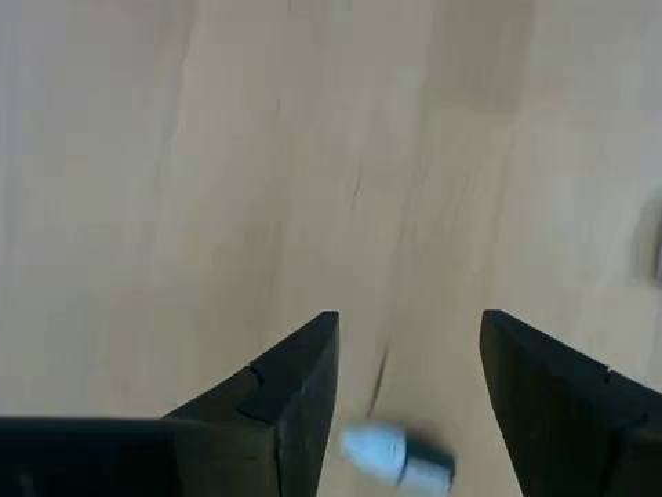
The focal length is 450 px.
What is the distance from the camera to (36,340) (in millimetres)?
158

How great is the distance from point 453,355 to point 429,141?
3.61 inches

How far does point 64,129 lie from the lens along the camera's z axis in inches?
6.40

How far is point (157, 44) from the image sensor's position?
169mm

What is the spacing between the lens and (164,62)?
0.557 feet

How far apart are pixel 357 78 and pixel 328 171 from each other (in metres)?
0.04

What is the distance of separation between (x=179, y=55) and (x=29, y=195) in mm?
73

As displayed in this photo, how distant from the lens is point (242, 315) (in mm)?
172

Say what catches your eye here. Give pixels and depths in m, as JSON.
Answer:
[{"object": "white-capped bottle", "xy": [388, 453], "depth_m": 0.165}]

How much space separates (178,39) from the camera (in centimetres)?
17.1

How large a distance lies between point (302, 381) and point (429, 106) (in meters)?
0.15

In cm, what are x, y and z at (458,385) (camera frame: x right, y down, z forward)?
(5.5, 5.9, 18.8)

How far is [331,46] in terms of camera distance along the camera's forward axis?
182mm

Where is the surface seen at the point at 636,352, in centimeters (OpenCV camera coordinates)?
(14.8, 5.0, 20.6)

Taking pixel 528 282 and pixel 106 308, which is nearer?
pixel 106 308

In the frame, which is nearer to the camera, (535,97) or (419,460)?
(419,460)

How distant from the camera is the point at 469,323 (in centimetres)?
19.0
